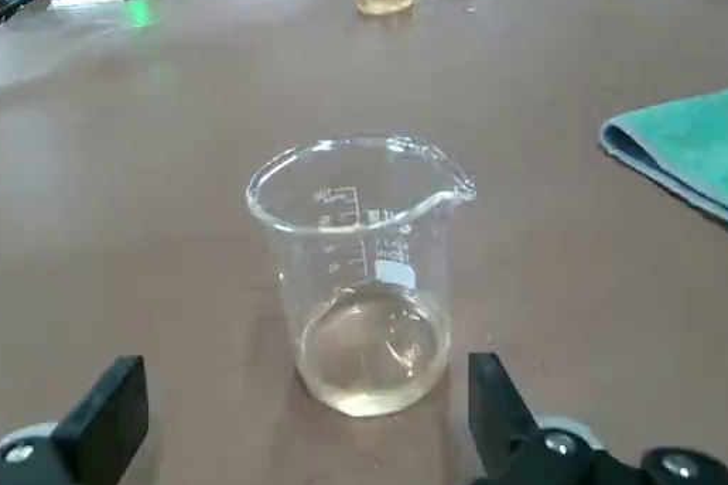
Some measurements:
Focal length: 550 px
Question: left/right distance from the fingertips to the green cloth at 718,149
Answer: Right: 18.8 cm

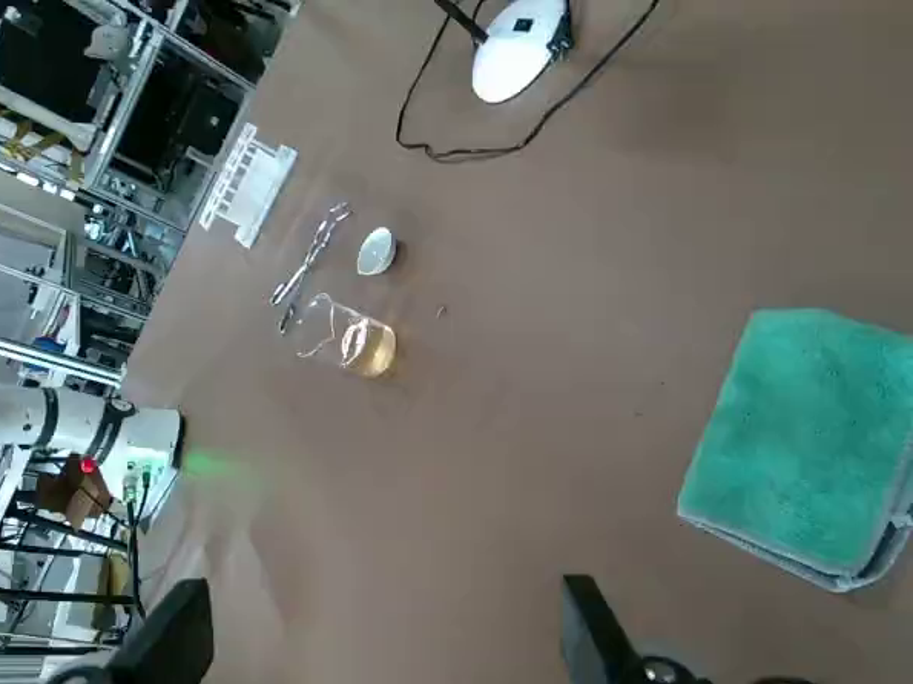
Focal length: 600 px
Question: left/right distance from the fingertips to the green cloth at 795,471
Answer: Right: 22.4 cm

